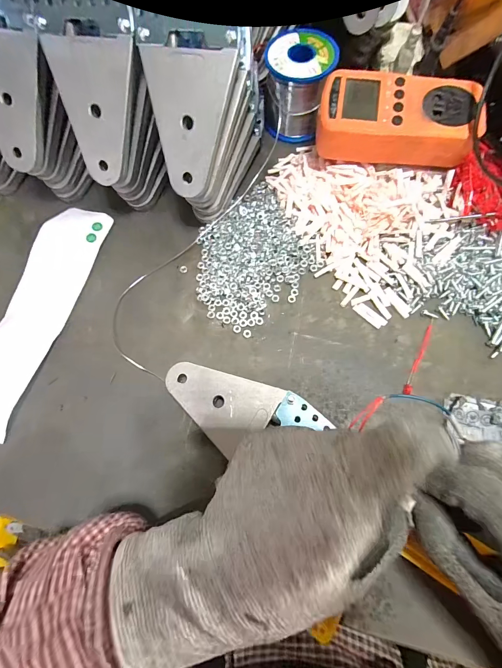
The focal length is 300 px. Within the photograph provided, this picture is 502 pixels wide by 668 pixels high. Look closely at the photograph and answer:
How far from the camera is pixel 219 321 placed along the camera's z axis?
0.897 ft

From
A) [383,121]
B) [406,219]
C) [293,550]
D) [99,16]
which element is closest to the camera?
[293,550]

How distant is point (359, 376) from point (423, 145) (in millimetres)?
196

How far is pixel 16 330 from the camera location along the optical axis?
0.274m

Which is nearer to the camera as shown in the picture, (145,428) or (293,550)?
(293,550)

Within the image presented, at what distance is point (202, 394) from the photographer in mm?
242

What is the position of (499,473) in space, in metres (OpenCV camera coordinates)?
(0.116, 0.065, 0.142)

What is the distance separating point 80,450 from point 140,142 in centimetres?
26.0

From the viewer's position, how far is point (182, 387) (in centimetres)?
24.5

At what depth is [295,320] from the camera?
272 mm

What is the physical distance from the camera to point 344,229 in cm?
28.1

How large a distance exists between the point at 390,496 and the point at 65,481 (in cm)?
24.1

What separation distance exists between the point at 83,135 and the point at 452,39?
0.337 metres

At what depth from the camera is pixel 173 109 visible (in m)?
0.222

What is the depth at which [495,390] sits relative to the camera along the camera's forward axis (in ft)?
0.818

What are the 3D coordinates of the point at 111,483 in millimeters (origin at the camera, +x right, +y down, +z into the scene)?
(-109, 117, 239)

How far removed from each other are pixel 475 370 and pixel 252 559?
0.769ft

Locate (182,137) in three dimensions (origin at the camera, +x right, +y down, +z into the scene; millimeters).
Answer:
(-52, -149, 230)

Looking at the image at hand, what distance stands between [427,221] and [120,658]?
0.345 metres

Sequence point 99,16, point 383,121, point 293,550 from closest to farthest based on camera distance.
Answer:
point 293,550 → point 99,16 → point 383,121

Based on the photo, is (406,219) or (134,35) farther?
(406,219)

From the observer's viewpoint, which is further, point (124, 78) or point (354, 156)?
point (354, 156)

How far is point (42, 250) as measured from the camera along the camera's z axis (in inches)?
11.19
